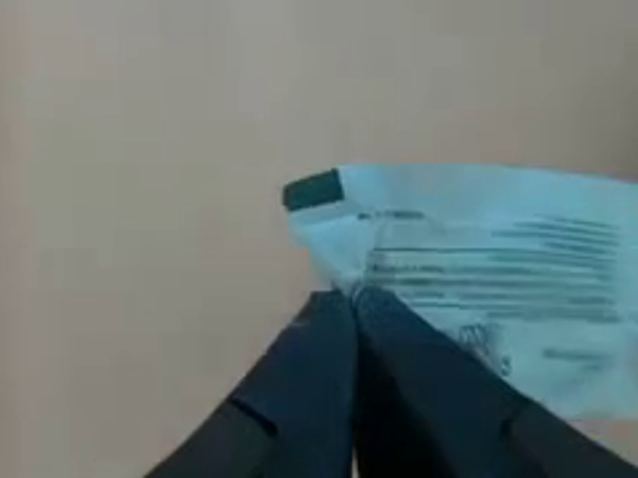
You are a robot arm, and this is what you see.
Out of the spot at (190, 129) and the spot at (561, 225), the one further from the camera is the spot at (190, 129).
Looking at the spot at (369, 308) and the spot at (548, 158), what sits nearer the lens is the spot at (369, 308).
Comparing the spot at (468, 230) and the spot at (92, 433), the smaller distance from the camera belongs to the spot at (468, 230).
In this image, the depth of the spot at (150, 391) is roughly 16.9 cm.
